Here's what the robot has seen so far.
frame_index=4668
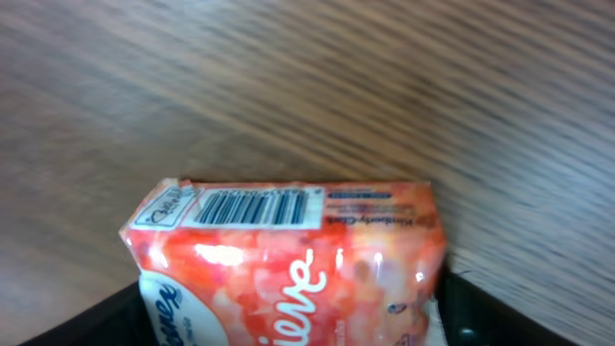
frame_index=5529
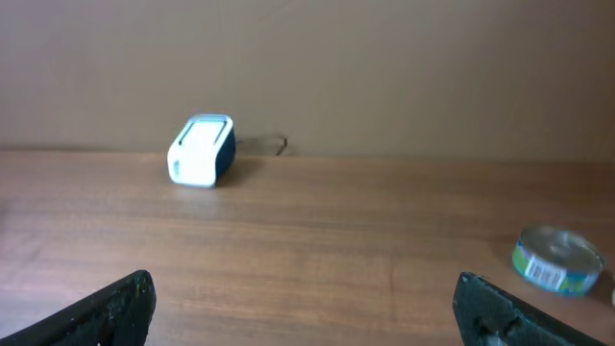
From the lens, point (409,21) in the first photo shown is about 2.8 in away.
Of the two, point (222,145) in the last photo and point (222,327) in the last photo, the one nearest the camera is point (222,327) in the last photo.
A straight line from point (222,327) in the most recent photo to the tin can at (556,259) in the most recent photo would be 13.8 in long.
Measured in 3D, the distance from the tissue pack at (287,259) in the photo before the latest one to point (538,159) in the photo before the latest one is 2.7 in.
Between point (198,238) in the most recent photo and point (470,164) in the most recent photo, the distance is 20.0 in.
